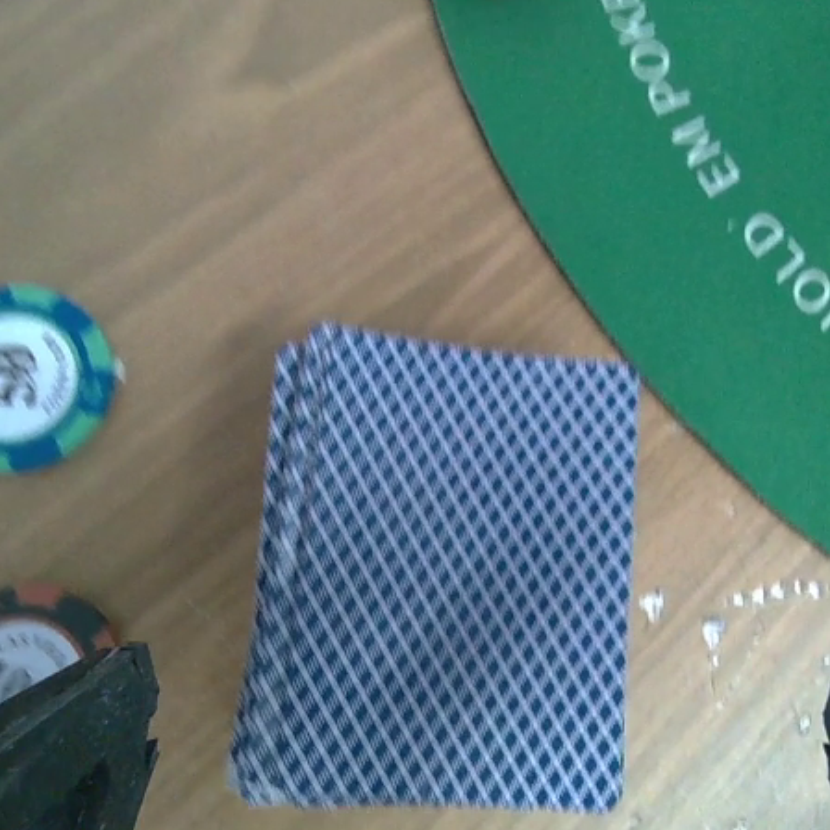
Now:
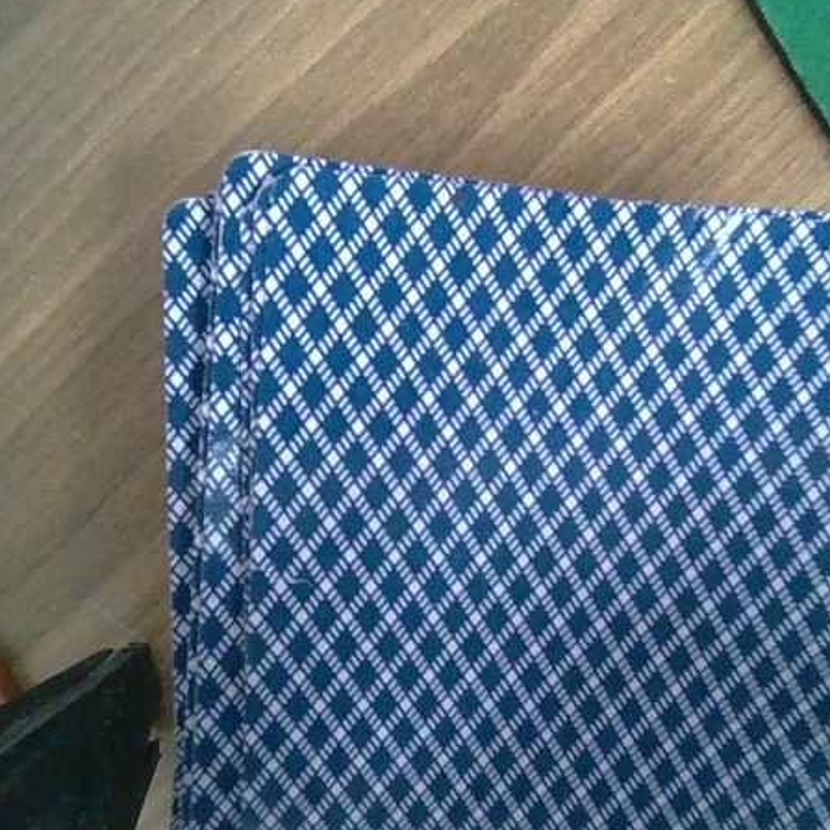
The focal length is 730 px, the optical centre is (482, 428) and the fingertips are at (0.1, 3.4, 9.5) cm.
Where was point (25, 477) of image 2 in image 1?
[149, 511]
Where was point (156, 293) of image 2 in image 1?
[246, 402]
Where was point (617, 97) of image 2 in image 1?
[500, 313]
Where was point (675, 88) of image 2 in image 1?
[529, 310]
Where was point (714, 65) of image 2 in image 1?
[548, 301]
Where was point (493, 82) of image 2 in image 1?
[436, 305]
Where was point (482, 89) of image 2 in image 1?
[430, 308]
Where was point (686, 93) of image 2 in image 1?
[534, 313]
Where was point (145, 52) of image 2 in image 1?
[257, 283]
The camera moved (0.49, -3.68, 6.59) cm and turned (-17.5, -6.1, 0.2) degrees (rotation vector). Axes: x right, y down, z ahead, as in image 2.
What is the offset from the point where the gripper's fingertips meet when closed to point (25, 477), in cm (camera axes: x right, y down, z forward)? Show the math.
Match in image 1: (149, 511)
Lens distortion: small
With the camera's turn undone = (149, 511) rotated by (17.5, 6.1, -0.2) degrees = (236, 288)
Shift in x = 236 - 25 = 211 px
Pixels from centre = 236 - 482 = -246 px
Depth = (focal length * move right - pixels from centre * move ahead) / shift = (730 * 0.49 - (-246) * 6.59) / 211 = (357.7 - (-1621.14)) / 211 = 1978.84 / 211 = 9.4 cm
Right of the camera = (x - centre x) * depth / focal length = (25 - 482) * 9.4 / 730 = -5.9 cm
Down from the camera = (y - centre y) * depth / focal length = (477 - 428) * 9.4 / 730 = 0.6 cm
From the fingertips = (right, down, depth) - fingertips = (-5.9, 0.6, 9.4) - (0.1, 3.4, 9.5) = (-6.0, -2.8, -0.1) cm
If I closed now, would that point be between the fingertips? no
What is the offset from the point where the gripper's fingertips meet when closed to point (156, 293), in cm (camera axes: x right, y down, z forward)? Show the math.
Match in image 1: (246, 402)
Lens distortion: small
With the camera's turn undone = (246, 402) rotated by (17.5, 6.1, -0.2) degrees = (318, 174)
Shift in x = 318 - 156 = 162 px
Pixels from centre = 318 - 482 = -164 px
Depth = (focal length * move right - pixels from centre * move ahead) / shift = (730 * 0.49 - (-164) * 6.59) / 162 = (357.7 - (-1080.76)) / 162 = 1438.46 / 162 = 8.9 cm
Right of the camera = (x - centre x) * depth / focal length = (156 - 482) * 8.9 / 730 = -4.0 cm
Down from the camera = (y - centre y) * depth / focal length = (293 - 428) * 8.9 / 730 = -1.6 cm
From the fingertips = (right, down, depth) - fingertips = (-4.0, -1.6, 8.9) - (0.1, 3.4, 9.5) = (-4.1, -5.0, -0.6) cm
If I closed now, would that point be between the fingertips? no
